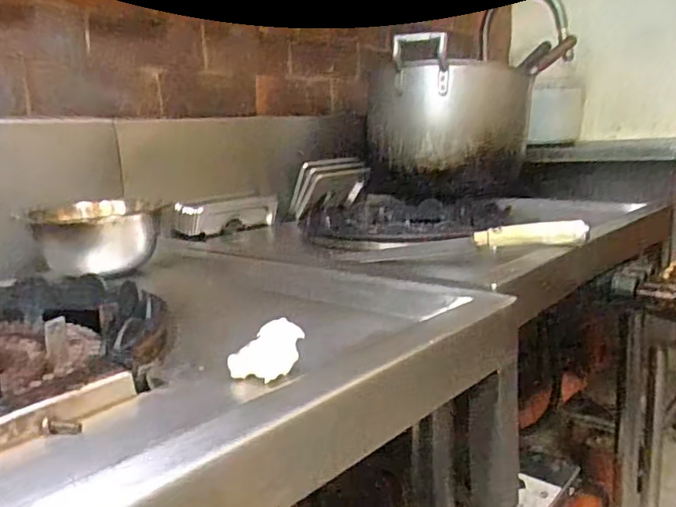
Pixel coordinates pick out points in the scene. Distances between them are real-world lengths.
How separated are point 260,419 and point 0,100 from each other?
72.5cm

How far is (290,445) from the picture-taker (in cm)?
29.1

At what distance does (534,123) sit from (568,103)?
0.10 m

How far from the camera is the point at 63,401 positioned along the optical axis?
33.2 cm

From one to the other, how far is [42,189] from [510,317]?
0.64 meters

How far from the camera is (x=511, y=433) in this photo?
19.02 inches

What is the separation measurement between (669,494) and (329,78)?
1467 mm

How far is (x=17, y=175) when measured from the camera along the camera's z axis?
2.500 ft

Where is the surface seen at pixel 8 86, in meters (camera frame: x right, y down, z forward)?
(-0.453, -0.229, 0.804)

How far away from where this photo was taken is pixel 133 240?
0.69m

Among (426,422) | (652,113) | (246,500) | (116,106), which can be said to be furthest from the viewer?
(652,113)

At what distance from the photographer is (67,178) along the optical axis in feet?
2.60

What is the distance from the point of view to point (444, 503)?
1.578 feet

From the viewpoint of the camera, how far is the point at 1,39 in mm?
790

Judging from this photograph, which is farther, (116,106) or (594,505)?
(594,505)

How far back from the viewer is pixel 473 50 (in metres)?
1.60

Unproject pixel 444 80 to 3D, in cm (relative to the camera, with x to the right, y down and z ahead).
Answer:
(19.3, -31.3, 105.8)

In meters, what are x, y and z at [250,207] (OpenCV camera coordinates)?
(-0.151, -0.080, 1.018)

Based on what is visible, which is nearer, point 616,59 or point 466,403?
point 466,403

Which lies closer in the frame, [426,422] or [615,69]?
[426,422]

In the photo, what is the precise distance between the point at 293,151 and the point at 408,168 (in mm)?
245

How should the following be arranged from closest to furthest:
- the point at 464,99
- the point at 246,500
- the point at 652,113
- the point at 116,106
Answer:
the point at 246,500 → the point at 116,106 → the point at 464,99 → the point at 652,113

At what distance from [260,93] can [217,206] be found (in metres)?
0.30
